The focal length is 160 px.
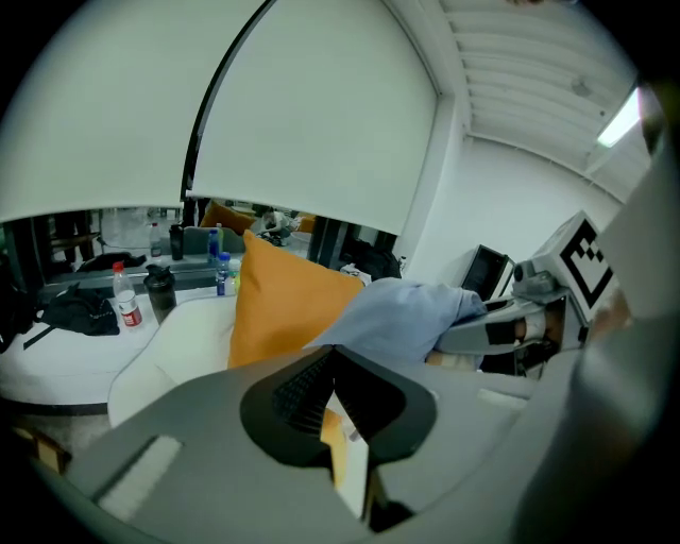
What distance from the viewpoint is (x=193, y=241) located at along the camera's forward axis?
0.769m

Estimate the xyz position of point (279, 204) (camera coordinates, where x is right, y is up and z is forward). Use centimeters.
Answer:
(-23.9, 26.9, 59.7)

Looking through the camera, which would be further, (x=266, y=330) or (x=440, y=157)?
(x=440, y=157)

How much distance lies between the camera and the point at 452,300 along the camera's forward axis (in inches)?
4.93

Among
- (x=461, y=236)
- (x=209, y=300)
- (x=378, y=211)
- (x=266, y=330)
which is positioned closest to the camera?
(x=266, y=330)

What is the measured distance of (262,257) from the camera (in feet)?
0.976

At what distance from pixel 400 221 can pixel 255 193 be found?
4.149ft

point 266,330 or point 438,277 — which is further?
point 438,277

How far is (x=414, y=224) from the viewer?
1472 mm

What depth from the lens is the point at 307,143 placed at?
0.552m

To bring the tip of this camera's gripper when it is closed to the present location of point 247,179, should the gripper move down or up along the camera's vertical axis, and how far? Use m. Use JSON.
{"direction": "up", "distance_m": 0.375}

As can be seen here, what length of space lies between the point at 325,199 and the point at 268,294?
2.010ft

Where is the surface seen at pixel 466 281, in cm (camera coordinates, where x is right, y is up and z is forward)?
(162.0, -12.5, 172.6)

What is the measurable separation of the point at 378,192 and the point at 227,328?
1097mm

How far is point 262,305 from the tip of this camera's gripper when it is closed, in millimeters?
217

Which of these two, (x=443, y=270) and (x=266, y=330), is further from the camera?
(x=443, y=270)

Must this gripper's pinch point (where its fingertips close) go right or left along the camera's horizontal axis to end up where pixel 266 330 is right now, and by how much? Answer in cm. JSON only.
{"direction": "left", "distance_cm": 14.2}

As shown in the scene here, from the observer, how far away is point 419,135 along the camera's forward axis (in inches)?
41.85

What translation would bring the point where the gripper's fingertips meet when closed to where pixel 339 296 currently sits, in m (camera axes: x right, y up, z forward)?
(-0.008, -0.015, 0.313)

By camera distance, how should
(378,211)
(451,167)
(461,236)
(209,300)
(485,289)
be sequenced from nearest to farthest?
(209,300) → (378,211) → (451,167) → (485,289) → (461,236)

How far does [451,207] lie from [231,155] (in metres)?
2.503

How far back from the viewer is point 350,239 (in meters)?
1.577

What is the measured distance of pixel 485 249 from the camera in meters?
1.533

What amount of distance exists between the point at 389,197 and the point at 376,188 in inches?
7.80

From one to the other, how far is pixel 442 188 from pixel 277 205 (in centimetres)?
167.0

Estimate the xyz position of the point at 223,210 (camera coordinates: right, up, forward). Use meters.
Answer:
(-0.787, 0.411, 0.916)

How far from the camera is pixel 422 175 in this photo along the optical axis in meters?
1.339
